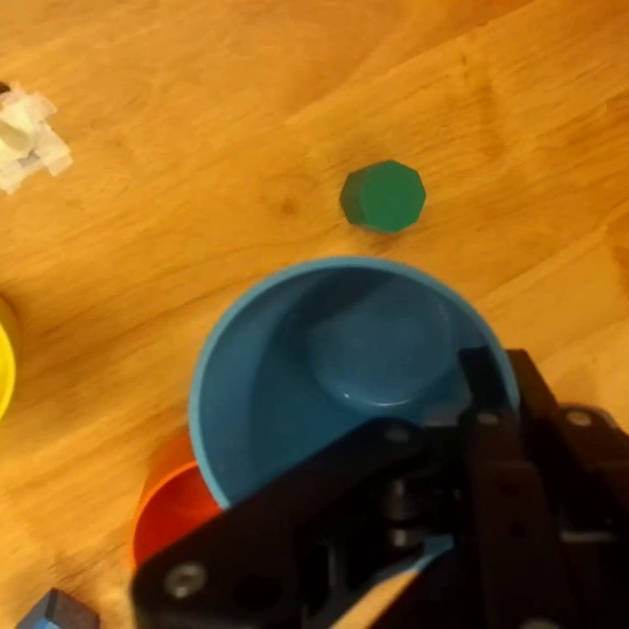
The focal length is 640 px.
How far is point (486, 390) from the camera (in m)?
0.143
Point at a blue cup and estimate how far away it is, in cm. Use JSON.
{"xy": [332, 346], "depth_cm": 23.2}
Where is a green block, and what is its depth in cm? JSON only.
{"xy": [383, 199], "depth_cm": 34.5}
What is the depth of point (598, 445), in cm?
11.8
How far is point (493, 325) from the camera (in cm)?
42.4
